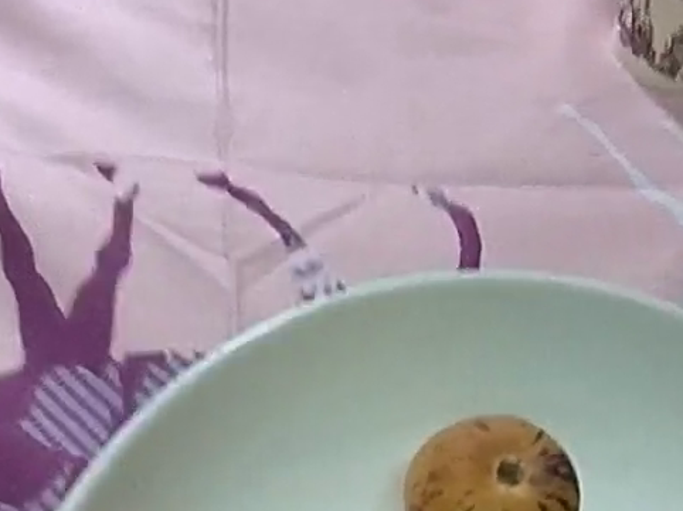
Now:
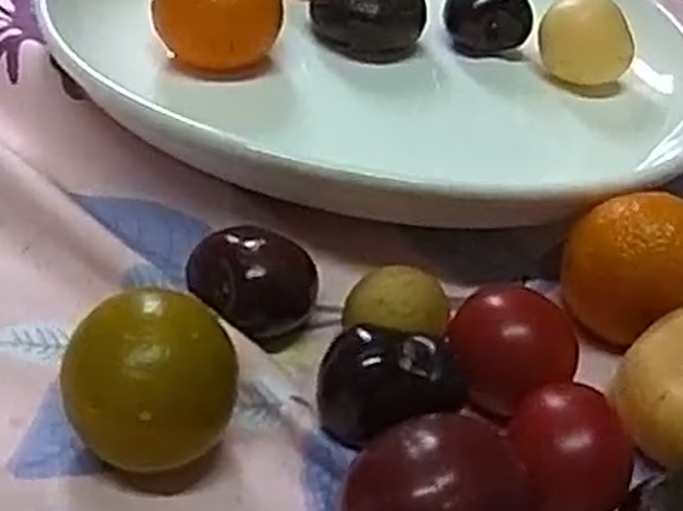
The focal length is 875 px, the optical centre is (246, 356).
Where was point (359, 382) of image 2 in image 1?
out of view
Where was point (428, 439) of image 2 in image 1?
out of view
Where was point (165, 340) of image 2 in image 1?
out of view
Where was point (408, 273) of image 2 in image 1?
out of view
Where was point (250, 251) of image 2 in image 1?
out of view
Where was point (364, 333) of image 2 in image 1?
out of view
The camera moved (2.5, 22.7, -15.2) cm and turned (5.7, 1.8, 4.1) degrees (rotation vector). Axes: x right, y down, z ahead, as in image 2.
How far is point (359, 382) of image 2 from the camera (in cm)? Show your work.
Same point in image 1: out of view, so can't triangulate
Estimated depth ≈ 18.4 cm
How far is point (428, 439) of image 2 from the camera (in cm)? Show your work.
Same point in image 1: out of view, so can't triangulate
Estimated depth ≈ 16.4 cm
